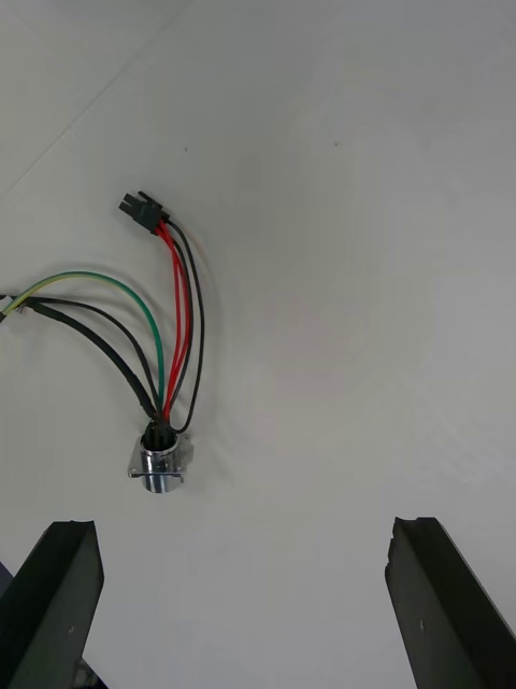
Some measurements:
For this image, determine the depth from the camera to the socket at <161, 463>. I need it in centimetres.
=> 22.6 centimetres
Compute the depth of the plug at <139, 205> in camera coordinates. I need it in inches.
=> 9.1 inches
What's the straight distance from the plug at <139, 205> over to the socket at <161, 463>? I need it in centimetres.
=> 14.1 centimetres
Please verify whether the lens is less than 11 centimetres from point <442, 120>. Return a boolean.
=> false
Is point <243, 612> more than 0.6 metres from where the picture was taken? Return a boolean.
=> false
